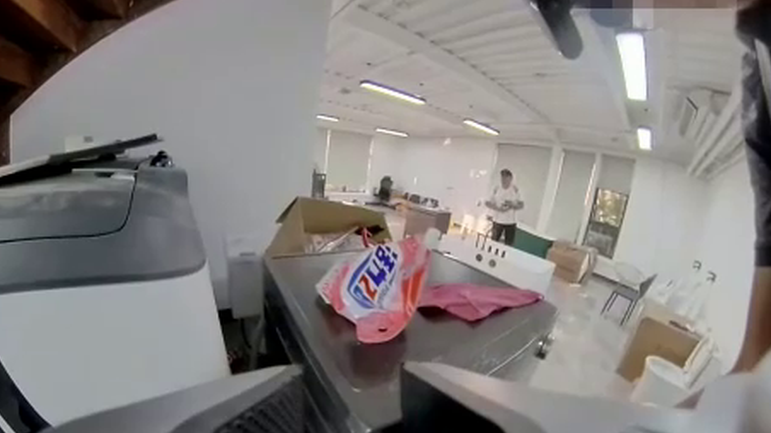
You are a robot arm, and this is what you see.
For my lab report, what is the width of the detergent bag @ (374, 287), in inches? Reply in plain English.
The real width of the detergent bag @ (374, 287) is roughly 6.9 inches.
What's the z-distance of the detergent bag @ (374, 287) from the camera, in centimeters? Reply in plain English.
The z-distance from the camera to the detergent bag @ (374, 287) is 41.4 centimeters.
